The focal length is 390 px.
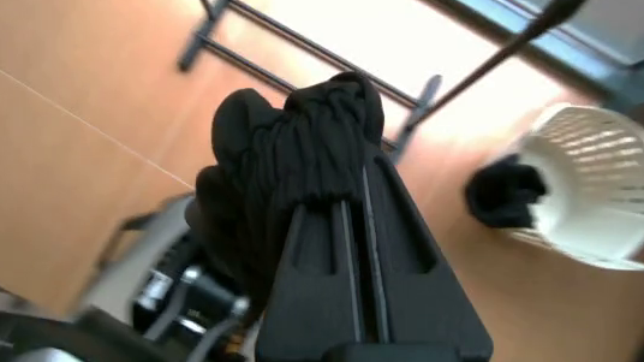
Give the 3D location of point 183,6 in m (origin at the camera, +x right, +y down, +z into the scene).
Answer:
(-0.476, -0.598, 1.305)

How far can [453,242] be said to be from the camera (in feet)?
4.206

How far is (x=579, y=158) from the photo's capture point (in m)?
1.215

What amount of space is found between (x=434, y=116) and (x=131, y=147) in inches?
40.02

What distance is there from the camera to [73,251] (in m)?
1.246

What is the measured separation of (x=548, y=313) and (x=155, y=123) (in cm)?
144.4

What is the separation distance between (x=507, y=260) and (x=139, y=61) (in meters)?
1.397

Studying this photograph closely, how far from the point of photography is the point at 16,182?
1.254 m

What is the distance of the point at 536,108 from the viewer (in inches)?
52.15

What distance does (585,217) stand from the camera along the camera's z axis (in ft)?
3.920

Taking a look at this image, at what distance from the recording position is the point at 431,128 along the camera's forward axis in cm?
130.2

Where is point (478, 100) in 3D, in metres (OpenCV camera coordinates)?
(0.534, -0.274, 1.315)

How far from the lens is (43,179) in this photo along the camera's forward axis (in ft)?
4.127

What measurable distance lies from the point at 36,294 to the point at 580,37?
1.967 metres

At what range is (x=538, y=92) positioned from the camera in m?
1.330

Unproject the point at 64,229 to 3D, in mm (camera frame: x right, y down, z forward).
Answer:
(-840, 157, 1250)

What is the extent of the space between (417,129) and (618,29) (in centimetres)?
67.4

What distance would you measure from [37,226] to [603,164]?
177.5 centimetres
